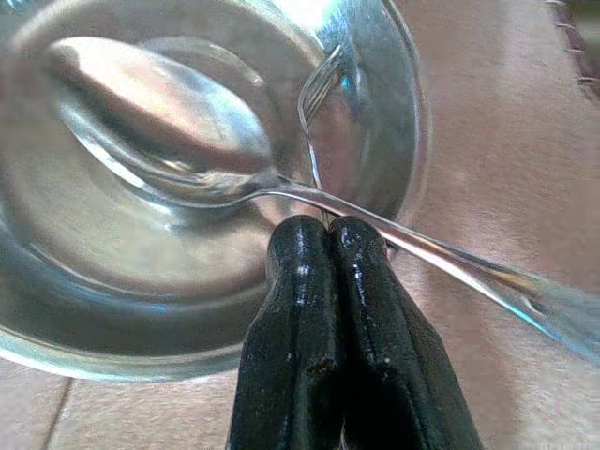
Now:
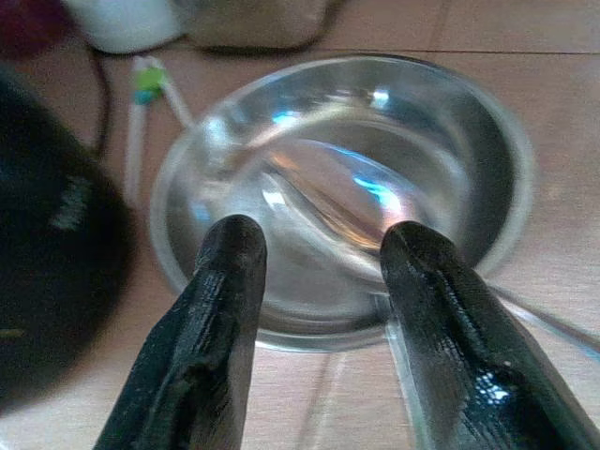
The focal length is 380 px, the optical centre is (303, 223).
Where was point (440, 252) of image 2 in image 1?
on the gripper
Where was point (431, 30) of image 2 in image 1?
out of view
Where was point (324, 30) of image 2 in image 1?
out of view
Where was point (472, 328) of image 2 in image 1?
on the gripper
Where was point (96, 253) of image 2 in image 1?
out of view
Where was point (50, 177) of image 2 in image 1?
out of view
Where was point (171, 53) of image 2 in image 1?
out of view
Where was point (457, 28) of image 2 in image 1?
out of view
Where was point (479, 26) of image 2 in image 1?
out of view
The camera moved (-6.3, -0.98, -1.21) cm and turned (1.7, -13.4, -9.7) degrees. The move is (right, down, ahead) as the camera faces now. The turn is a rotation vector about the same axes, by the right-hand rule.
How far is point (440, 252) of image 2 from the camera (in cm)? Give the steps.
In image 1: it moves with the camera, so can't triangulate
Depth by eye ≈ 7.7 cm
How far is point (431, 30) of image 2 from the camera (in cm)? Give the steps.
In image 1: out of view, so can't triangulate
Depth by eye ≈ 25.7 cm
